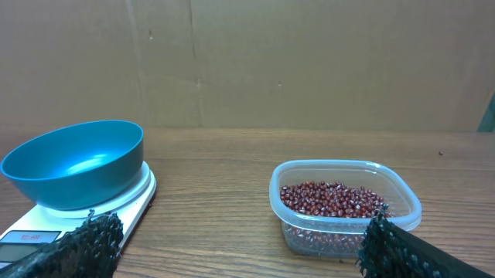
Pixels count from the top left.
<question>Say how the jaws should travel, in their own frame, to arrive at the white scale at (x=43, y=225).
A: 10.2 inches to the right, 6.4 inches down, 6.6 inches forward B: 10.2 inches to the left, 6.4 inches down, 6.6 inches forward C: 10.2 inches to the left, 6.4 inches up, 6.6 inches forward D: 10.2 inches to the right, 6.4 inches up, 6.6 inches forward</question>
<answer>B</answer>
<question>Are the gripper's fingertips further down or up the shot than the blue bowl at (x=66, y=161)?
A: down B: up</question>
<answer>A</answer>
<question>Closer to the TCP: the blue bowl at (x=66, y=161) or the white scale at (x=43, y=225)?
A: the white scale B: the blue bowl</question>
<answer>A</answer>
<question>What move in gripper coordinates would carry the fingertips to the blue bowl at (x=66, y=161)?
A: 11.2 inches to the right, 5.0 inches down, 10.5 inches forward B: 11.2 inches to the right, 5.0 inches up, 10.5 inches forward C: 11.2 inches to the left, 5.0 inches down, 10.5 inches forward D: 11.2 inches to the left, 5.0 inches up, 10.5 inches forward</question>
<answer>C</answer>
